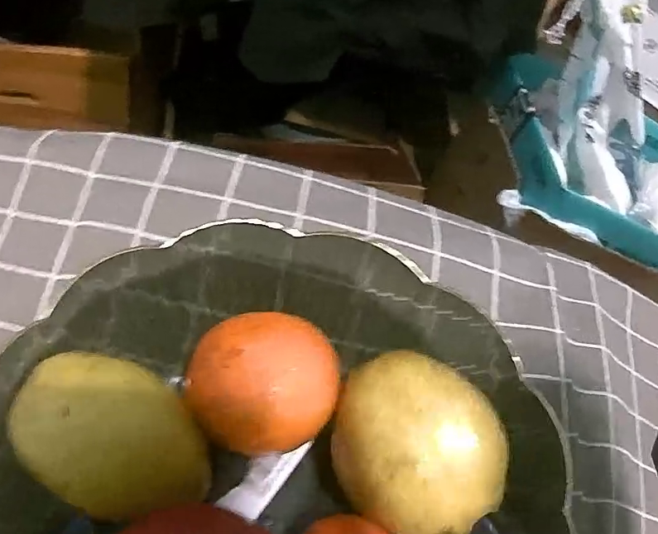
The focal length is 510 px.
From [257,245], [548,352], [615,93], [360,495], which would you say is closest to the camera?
[360,495]

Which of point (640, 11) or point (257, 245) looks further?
point (640, 11)

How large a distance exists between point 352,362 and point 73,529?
0.564 feet

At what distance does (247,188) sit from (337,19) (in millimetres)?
253

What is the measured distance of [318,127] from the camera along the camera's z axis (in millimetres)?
771

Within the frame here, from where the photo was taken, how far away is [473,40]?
50.2 cm

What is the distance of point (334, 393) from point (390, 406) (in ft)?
0.08

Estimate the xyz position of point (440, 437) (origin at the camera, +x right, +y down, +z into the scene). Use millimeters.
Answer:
(41, 59, 170)

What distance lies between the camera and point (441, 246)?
0.29 m

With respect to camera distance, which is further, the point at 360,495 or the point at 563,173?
the point at 563,173

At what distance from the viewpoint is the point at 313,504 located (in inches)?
7.99

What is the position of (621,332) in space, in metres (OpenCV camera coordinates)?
(0.203, 0.035, 0.307)

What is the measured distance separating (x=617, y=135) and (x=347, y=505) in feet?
1.66

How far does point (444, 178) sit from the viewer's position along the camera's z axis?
0.65 meters

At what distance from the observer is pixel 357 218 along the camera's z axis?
28.9 centimetres

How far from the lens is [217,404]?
177 mm

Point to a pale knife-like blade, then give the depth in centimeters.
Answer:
(266, 483), 20.3 centimeters

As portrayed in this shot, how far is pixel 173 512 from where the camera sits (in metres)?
0.14

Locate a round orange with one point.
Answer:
(262, 383)
